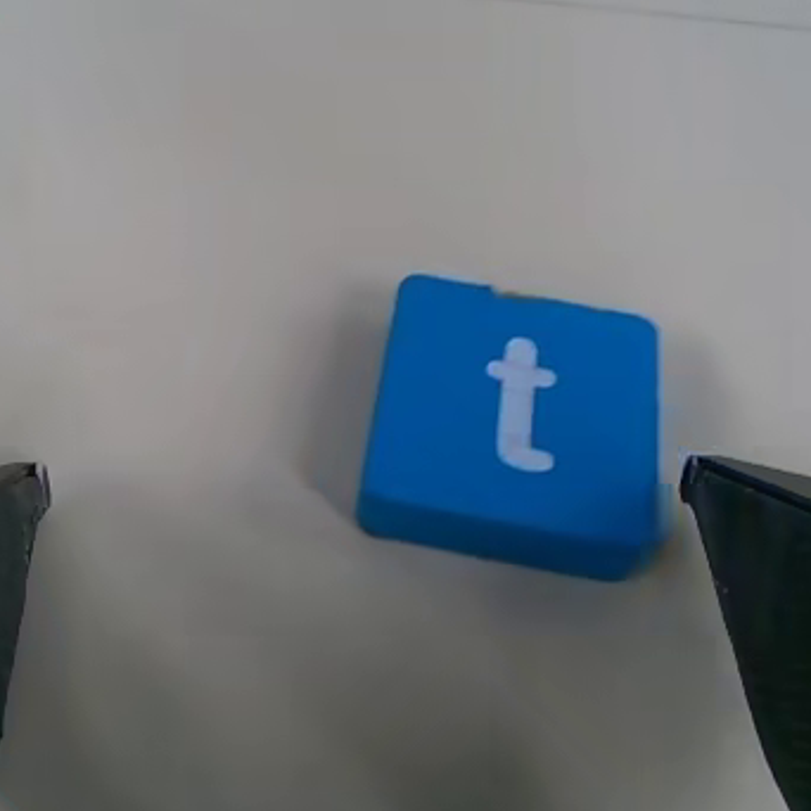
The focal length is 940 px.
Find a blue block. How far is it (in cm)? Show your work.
Position in the image: (513, 439)
Endpoints: (378, 400), (655, 454)
Apparent span = √((655 − 378)² + (454 − 400)²) = 282 px
Actual span ≈ 3.1 cm
Distance from the camera = focal length × actual span / apparent span = 940 × 3.1 / 282 = 10.3 cm
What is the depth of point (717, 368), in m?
0.120
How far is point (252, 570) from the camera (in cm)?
10.3
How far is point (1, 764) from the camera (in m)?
0.090
